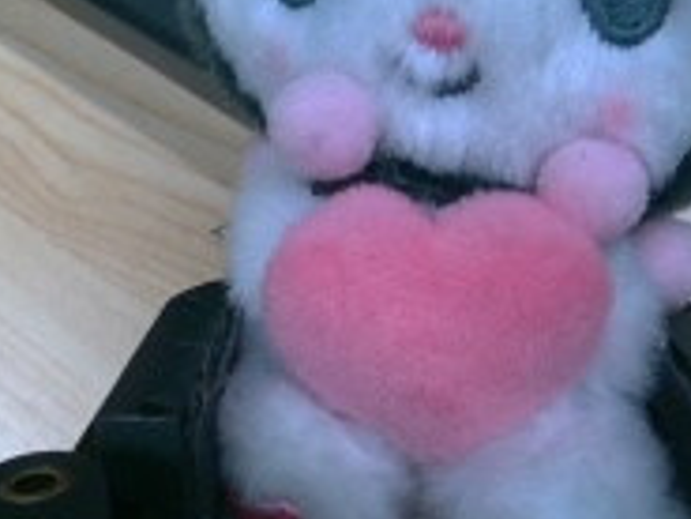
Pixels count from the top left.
Is pixel [24, 408] or is pixel [185, 475] the farther one from the camera?
pixel [24, 408]
Is pixel [170, 24] or is pixel [535, 231] the farther one from the camera?
pixel [170, 24]
Is pixel [617, 178] or is pixel [84, 69] the farther one from the camera?
pixel [84, 69]
Where along the depth axis is pixel [84, 197], counting from the camera? Give it in centimeters. Leave out the unit.
19.4
Any idea how far pixel [24, 408] is from pixel [617, 178]? Give it in centimeters. Leave out the unit.
15.6
